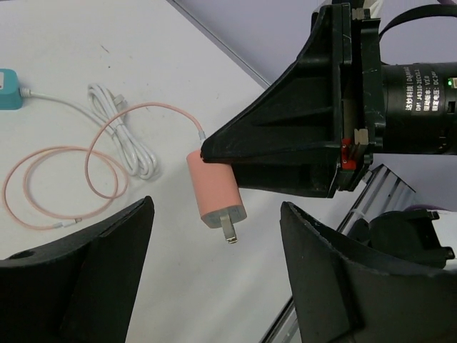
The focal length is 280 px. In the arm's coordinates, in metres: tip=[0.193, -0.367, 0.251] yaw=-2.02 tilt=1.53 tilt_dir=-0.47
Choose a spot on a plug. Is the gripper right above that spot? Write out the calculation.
Plug: pixel (221, 209)
Spot straight below the gripper: (207, 219)
Error right in the image ≈ 0.006 m
Error up in the image ≈ 0.004 m
Image right, in the arm's axes = (cos(yaw), sin(yaw)) = (cos(-2.02), sin(-2.02)) = (-0.434, -0.901)
Image up, in the arm's axes = (-sin(yaw), cos(yaw)) = (0.901, -0.434)
Move = error right × image right + error up × image up = 0.006 × (-0.434, -0.901) + 0.004 × (0.901, -0.434) = (0.001, -0.007) m
Target = tip + move = (0.193, -0.367) + (0.001, -0.007) = (0.194, -0.374) m
Length of the move = √(0.001² + (-0.007)²) = 0.007 m
Lined up (within 0.02 m)? 0.007 < 0.02, so yes
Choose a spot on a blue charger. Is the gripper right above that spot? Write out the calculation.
Blue charger: pixel (11, 103)
Spot straight below the gripper: (207, 219)
Error right in the image ≈ -0.235 m
Error up in the image ≈ 0.230 m
Image right, in the arm's axes = (cos(yaw), sin(yaw)) = (cos(-2.02), sin(-2.02)) = (-0.434, -0.901)
Image up, in the arm's axes = (-sin(yaw), cos(yaw)) = (0.901, -0.434)
Move = error right × image right + error up × image up = -0.235 × (-0.434, -0.901) + 0.230 × (0.901, -0.434) = (0.309, 0.112) m
Target = tip + move = (0.193, -0.367) + (0.309, 0.112) = (0.502, -0.255) m
Length of the move = √(0.309² + 0.112²) = 0.329 m
Lined up (within 0.02 m)? 0.329 ≥ 0.02, so no
